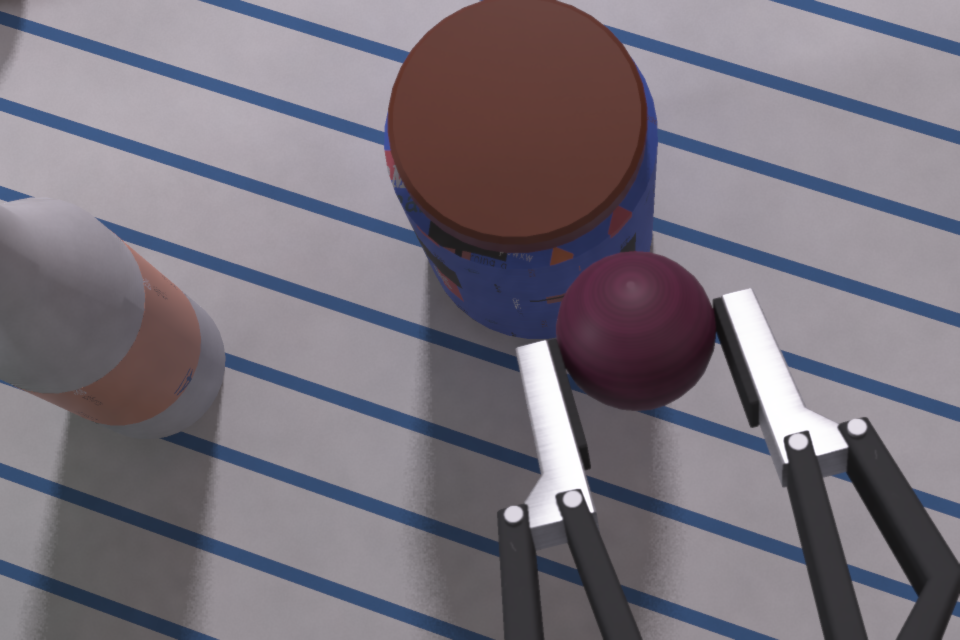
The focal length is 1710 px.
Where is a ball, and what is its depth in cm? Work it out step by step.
Pixel: (636, 331)
Edges: (615, 254), (658, 407)
Span in the image = √((658 - 615)² + (407 - 254)²) = 159 px
Physical span ≈ 4.2 cm
Depth = focal length · physical span / span in the image = 1710 · 4.2 / 159 = 45.2 cm
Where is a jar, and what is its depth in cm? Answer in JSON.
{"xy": [521, 156], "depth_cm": 52.9}
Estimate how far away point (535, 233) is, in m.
0.52
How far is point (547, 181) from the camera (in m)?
0.53
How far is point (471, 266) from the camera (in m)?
0.55
